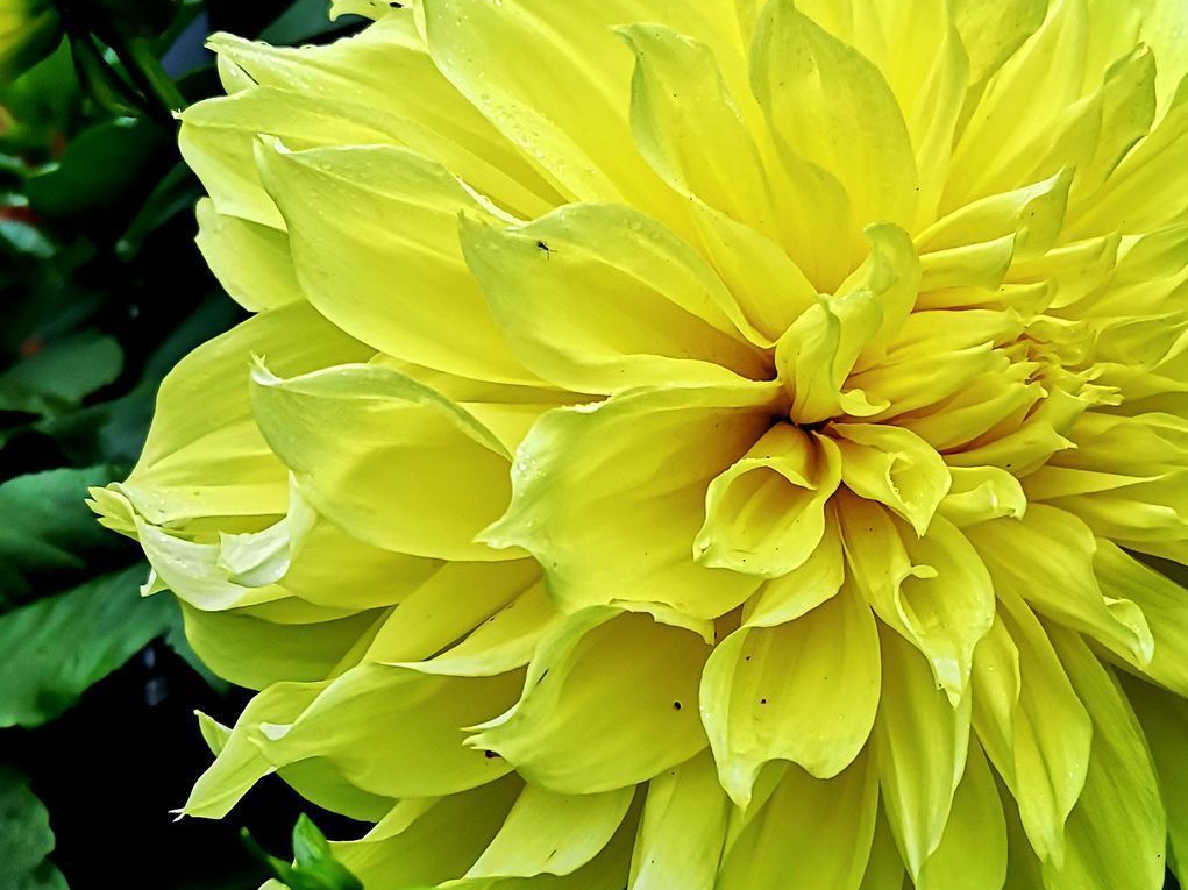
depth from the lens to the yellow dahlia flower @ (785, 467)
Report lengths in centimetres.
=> 37.4 centimetres.
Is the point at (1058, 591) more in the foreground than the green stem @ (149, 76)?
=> Yes.
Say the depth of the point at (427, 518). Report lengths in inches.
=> 14.4 inches.
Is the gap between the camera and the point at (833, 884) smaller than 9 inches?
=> No.
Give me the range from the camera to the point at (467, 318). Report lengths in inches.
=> 14.7 inches.
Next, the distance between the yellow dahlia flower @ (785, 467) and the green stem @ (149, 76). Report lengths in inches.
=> 7.1 inches.
